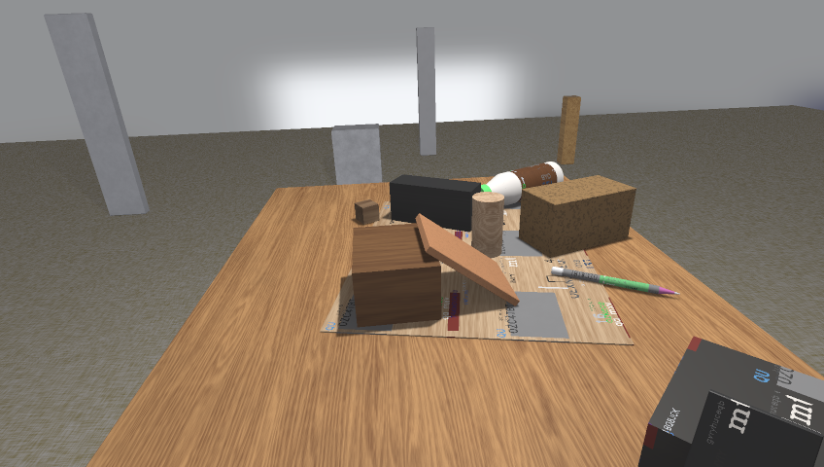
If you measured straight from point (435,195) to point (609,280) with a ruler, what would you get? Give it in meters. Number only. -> 0.246
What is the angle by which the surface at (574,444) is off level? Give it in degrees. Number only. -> 0
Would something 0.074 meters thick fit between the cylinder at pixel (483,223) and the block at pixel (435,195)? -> No.
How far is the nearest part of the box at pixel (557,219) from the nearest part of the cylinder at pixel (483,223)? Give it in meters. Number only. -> 0.038
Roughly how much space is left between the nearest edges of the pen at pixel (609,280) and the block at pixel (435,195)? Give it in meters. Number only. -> 0.140
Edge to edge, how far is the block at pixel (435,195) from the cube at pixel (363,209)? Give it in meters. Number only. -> 0.017
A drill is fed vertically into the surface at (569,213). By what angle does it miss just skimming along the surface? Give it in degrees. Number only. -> 0
